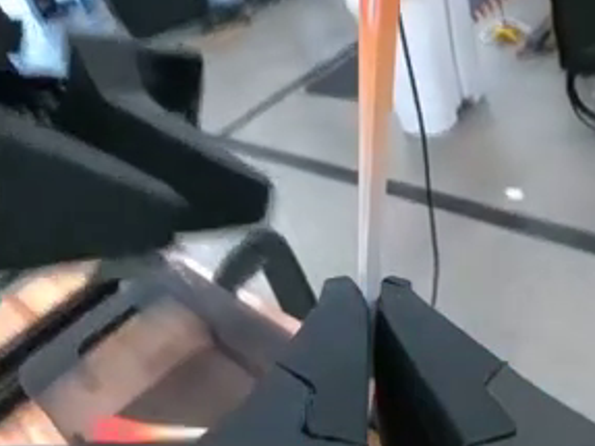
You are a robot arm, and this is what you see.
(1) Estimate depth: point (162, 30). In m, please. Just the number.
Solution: 4.683
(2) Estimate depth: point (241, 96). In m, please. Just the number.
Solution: 3.327
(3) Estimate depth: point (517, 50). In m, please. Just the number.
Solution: 2.682
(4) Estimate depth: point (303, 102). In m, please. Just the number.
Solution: 3.018
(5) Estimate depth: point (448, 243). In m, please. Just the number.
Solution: 1.889
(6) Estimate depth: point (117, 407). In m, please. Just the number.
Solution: 0.515
